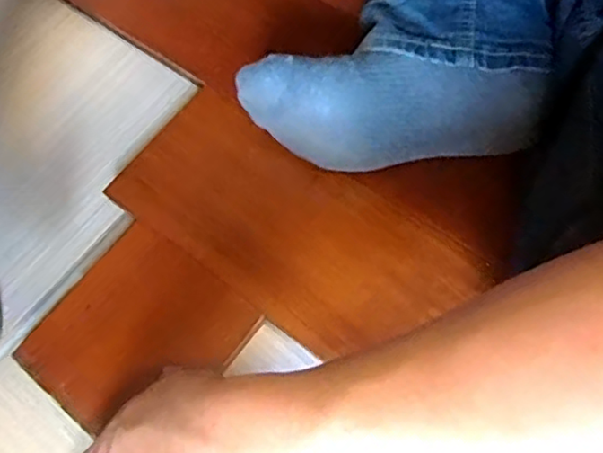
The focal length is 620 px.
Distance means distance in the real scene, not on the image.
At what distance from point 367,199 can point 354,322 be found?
97 mm

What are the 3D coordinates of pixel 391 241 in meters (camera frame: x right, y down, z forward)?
(0.065, 0.011, 0.446)

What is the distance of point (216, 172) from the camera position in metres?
0.48

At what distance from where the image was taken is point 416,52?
0.42 m

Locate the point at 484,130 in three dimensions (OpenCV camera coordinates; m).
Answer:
(0.128, -0.067, 0.436)

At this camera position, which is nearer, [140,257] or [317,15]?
[140,257]

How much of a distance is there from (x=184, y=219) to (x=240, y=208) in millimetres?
43

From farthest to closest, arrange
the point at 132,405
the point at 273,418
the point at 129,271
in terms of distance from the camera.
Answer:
the point at 129,271
the point at 132,405
the point at 273,418

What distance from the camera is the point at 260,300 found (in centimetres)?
43.4

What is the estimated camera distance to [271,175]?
0.48m

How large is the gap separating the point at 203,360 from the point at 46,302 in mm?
141

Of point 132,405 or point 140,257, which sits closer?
point 132,405

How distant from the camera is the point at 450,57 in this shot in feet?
1.38

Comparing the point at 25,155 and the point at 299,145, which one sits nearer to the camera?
the point at 299,145

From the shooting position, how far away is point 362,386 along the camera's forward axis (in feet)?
0.82

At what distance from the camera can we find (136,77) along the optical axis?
1.789 feet

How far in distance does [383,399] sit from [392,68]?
24.6cm

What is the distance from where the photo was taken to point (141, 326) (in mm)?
431

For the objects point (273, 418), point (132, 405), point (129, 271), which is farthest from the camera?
point (129, 271)

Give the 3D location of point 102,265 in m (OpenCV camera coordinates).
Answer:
(-0.147, 0.029, 0.452)

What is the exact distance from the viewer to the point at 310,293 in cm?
43.4

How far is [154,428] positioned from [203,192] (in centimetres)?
21.6

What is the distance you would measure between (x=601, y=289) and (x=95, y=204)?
1.265 feet
